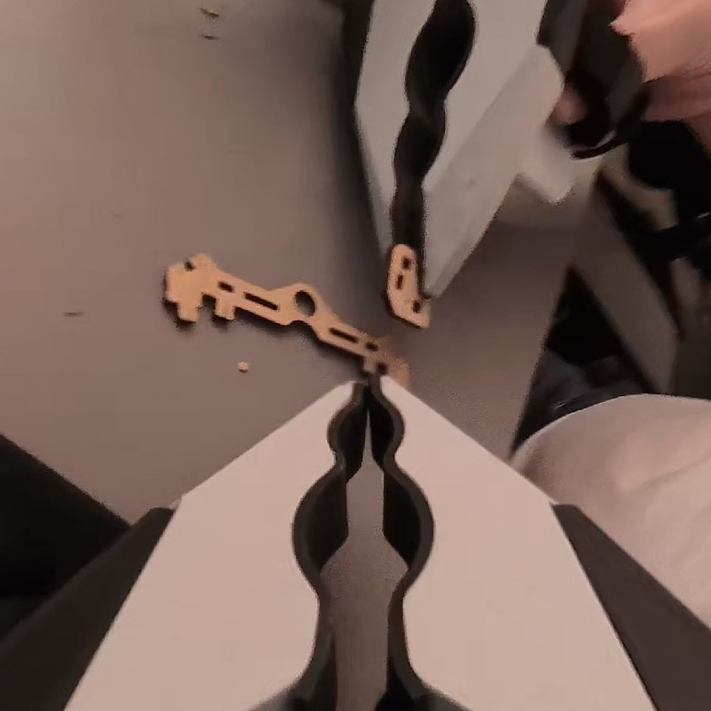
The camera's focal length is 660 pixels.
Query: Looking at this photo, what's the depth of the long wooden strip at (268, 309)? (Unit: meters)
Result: 0.175 m from the camera.
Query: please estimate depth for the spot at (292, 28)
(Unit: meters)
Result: I'd say 0.222 m.
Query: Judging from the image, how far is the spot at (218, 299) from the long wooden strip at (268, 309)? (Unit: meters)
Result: Close to 0.015 m.
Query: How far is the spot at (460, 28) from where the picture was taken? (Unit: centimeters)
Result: That's 20.5 cm.
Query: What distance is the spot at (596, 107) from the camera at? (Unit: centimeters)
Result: About 19.9 cm.
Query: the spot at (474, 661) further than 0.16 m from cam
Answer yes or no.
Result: no
